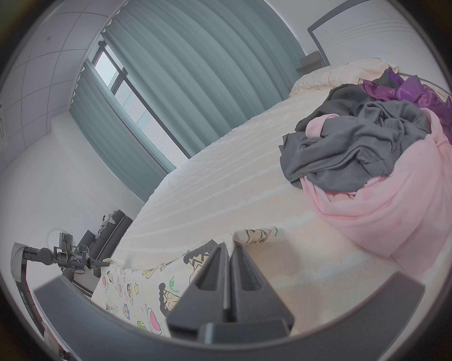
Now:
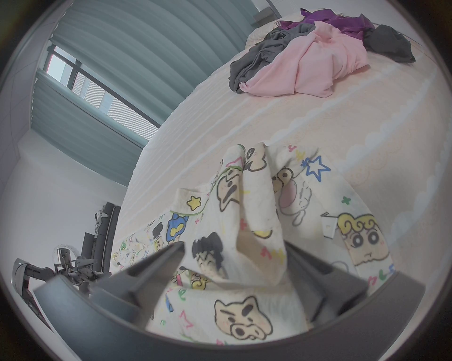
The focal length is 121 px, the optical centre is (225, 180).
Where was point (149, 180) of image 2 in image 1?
[155, 240]
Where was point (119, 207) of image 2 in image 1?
[128, 220]
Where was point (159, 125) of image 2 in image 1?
[188, 156]
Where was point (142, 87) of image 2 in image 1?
[180, 115]
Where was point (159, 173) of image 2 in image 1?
[165, 244]
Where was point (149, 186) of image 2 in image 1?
[152, 250]
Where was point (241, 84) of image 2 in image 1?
[307, 184]
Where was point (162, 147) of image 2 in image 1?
[179, 200]
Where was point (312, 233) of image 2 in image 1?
out of view
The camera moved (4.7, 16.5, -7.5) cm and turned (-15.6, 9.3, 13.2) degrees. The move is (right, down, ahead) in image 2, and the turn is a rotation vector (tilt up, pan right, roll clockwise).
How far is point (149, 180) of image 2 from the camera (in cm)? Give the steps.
Match in image 1: (155, 240)
Lens distortion: too large to triangulate
Estimated depth: about 44.5 cm
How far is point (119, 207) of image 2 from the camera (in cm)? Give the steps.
Match in image 1: (128, 220)
Lens distortion: too large to triangulate
Estimated depth: about 173.1 cm
